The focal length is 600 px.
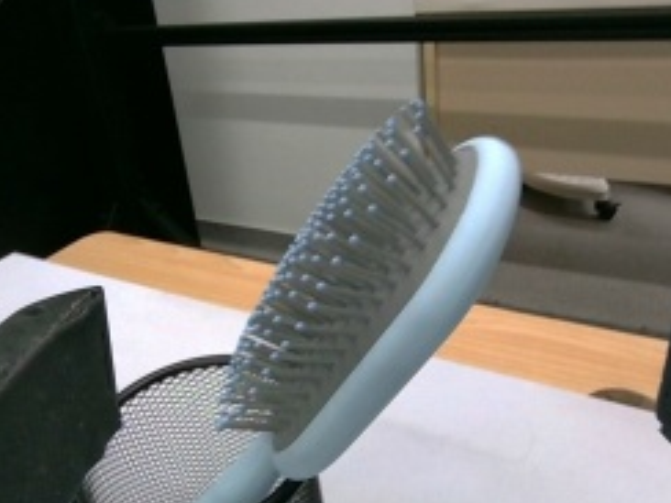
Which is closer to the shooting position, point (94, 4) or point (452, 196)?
point (452, 196)

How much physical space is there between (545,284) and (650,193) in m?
0.66

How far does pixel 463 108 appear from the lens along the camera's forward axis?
1389mm

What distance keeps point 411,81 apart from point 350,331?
1309mm

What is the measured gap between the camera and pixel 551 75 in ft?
4.12

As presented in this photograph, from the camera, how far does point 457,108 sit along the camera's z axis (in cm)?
139.4

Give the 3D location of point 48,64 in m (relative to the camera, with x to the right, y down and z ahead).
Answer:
(-0.692, -0.450, 1.447)

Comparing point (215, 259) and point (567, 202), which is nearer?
point (215, 259)

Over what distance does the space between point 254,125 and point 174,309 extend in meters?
1.25

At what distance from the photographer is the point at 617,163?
1293 millimetres

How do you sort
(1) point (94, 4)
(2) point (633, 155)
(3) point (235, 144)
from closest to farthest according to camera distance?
1. (2) point (633, 155)
2. (1) point (94, 4)
3. (3) point (235, 144)

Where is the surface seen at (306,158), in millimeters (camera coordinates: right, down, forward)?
(-77, -249, 1614)

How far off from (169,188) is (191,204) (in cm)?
7.6

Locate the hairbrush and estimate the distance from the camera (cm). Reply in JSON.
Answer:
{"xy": [378, 300], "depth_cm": 14.4}

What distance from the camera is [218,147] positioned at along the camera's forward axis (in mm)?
1743

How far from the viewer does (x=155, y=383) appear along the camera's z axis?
0.24 meters

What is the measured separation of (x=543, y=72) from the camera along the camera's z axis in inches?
49.63

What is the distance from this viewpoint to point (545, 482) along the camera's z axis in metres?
0.29
